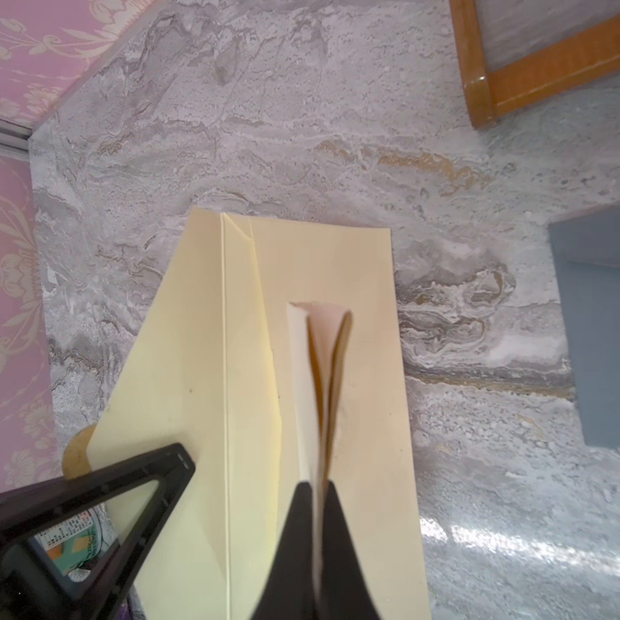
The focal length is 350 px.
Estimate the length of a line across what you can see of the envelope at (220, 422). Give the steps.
Real size ~ 17.6 cm
Edge pixels: (92, 436), (406, 403)
Size in the image = sqrt((406 - 92)**2 + (436 - 403)**2) = 316 px
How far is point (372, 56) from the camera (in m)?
0.235
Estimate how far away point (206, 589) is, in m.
0.154
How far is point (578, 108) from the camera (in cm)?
17.8
